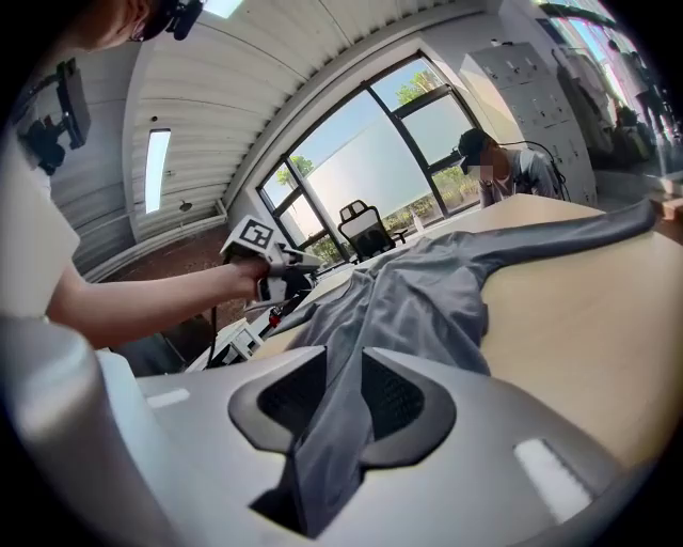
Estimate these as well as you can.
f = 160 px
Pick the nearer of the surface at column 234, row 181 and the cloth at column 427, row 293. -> Looks like the cloth at column 427, row 293.
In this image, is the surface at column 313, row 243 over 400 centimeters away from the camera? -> Nope
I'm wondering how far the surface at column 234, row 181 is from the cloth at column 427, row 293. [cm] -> Around 338.6 centimeters, point to point.
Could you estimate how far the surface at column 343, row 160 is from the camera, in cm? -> Approximately 203.8 centimeters.
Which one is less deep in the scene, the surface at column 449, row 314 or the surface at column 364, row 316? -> The surface at column 449, row 314.
